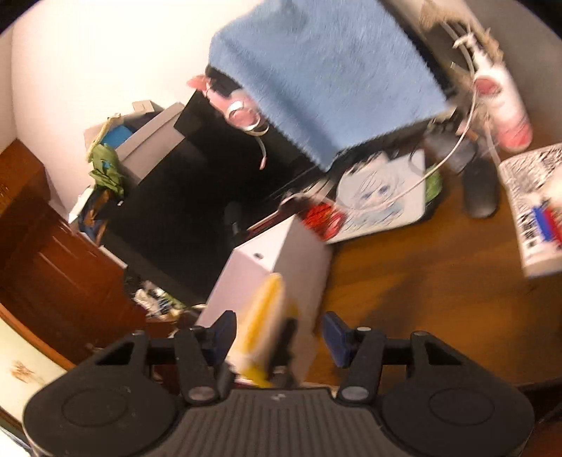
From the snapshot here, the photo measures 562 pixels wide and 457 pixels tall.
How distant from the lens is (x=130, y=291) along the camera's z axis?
148.0cm

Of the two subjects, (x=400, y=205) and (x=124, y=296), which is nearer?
(x=400, y=205)

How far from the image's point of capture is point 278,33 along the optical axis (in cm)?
34.6

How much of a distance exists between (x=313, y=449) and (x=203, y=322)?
511mm

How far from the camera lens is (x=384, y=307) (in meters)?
0.342

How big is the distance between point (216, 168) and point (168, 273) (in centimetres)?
32.4

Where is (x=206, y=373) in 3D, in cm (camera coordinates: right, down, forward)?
(-1.9, 3.1, 6.2)

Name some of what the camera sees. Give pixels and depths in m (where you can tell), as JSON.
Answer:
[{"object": "wooden desk", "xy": [420, 274], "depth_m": 0.323}, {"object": "printed book", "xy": [530, 211]}, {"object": "blue towel", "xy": [322, 69], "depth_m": 0.389}, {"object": "white box", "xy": [281, 252], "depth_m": 0.429}, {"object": "pump bottle", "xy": [505, 105]}, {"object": "black mouse", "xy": [481, 190], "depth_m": 0.278}]

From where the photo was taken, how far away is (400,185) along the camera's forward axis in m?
0.414

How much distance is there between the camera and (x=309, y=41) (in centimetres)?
34.9

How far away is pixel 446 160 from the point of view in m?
0.364

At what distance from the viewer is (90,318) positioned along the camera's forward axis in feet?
5.919

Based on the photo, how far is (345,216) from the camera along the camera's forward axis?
0.494m

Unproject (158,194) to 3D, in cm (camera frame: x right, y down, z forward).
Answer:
(-31.0, -15.5, 60.8)

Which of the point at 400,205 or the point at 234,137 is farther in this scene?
the point at 234,137

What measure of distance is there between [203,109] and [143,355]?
0.634 meters

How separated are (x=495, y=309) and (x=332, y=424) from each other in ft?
0.915

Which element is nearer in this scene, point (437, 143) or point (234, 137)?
point (437, 143)
